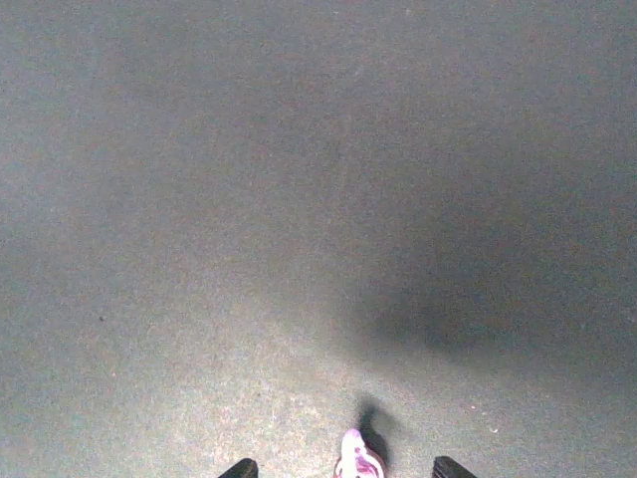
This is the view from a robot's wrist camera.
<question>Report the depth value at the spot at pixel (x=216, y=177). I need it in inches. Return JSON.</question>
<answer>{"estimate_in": 6.6}</answer>
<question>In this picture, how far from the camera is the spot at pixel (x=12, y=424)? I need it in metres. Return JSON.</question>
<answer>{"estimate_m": 0.181}</answer>
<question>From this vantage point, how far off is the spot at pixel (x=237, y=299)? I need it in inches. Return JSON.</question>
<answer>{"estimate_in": 6.5}</answer>
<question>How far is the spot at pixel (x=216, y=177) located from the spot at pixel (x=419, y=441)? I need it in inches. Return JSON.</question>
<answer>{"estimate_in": 4.8}</answer>
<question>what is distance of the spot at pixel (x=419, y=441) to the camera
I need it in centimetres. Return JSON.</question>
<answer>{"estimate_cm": 14.9}</answer>
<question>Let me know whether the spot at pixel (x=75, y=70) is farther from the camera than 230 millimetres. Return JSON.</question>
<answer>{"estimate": false}</answer>
